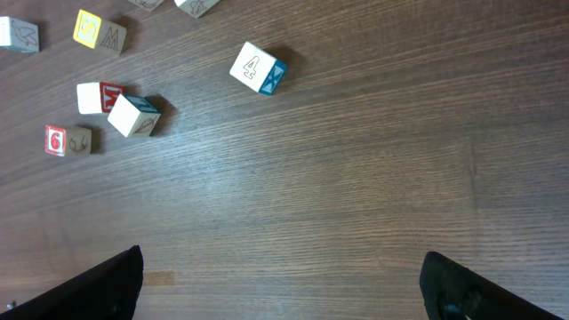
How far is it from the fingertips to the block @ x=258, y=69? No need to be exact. About 171 millimeters from the block @ x=258, y=69.
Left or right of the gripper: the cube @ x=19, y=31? Left, I think.
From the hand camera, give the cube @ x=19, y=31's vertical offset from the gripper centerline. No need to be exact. Nudge it 68 millimeters up.
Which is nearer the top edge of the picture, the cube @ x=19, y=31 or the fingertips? The cube @ x=19, y=31 is nearer the top of the picture than the fingertips.
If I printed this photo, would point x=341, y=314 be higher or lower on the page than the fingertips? In the photo, point x=341, y=314 appears lower than the fingertips.
